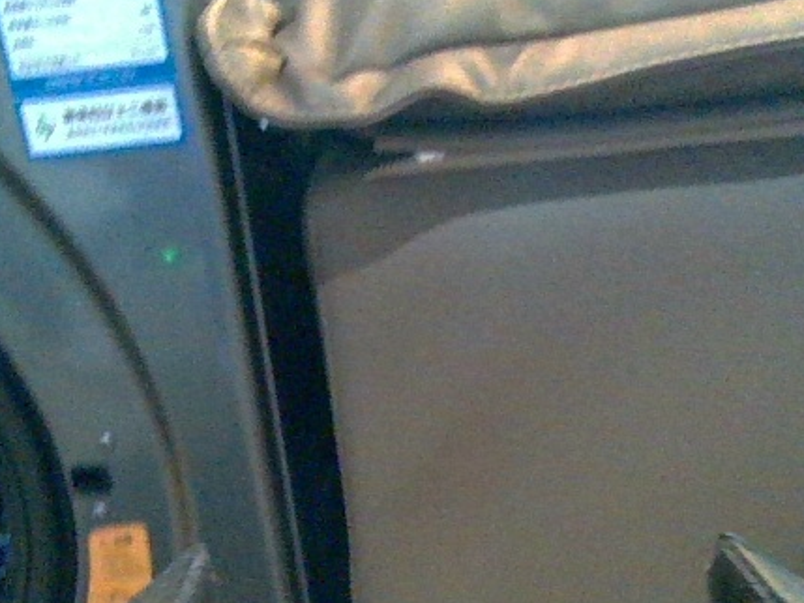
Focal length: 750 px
From the wrist cam's point of view, where is the folded beige cushion at [535, 17] relative to the gripper's aim, horizontally and vertically? No need to be exact. Answer: The alignment correction needed for the folded beige cushion at [535, 17] in the gripper frame is 5 cm to the right and 5 cm up.
How far is the folded beige cushion at [535, 17] in front of your fingers, counting only the gripper's forward direction? No need to be exact. Answer: Only counting the approach direction, the folded beige cushion at [535, 17] is forward of the fingertip plane by 25 cm.
